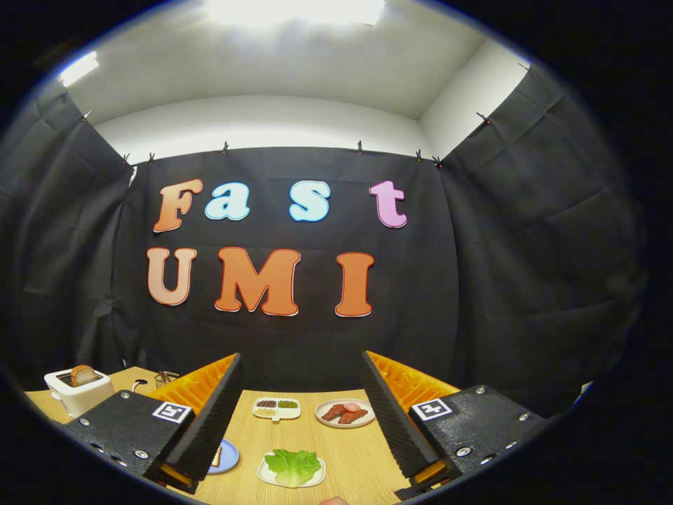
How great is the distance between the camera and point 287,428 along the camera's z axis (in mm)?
465

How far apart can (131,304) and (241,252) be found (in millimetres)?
752

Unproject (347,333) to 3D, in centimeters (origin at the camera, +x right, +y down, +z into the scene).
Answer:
(5.5, 39.6, 93.2)

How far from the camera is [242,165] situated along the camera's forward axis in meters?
1.204

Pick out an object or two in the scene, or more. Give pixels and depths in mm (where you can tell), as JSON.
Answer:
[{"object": "small white divided dish", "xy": [277, 408], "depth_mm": 575}, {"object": "white tray", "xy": [266, 476]}, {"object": "leafy greens", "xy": [292, 465]}, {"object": "pale wooden table", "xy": [353, 456]}, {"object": "blue plate", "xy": [227, 456]}, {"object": "browned bread slice", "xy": [83, 374]}]

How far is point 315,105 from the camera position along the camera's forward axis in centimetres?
220.8

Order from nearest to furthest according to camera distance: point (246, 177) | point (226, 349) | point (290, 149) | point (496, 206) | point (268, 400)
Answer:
point (268, 400) → point (226, 349) → point (496, 206) → point (246, 177) → point (290, 149)

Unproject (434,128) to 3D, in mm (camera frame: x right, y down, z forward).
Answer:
(1314, -1797, 2339)

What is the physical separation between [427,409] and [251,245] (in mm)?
1039

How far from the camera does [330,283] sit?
99.8 cm

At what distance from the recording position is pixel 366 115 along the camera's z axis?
2.344m

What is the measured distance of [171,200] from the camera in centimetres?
105.9

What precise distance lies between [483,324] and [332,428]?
83.9 cm

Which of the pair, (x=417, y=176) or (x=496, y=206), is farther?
(x=417, y=176)

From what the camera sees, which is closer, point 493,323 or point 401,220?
point 493,323

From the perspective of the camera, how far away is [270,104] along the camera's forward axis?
206.4cm

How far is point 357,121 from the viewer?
2.239 m

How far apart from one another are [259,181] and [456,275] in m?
1.202
